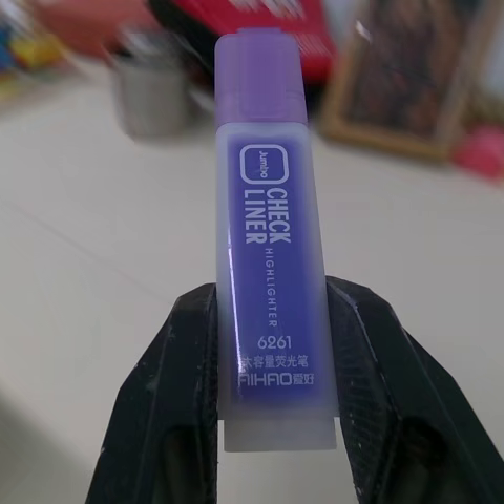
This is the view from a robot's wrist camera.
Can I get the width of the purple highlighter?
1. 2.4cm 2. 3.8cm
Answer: 1
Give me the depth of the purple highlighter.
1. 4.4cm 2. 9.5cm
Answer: 2
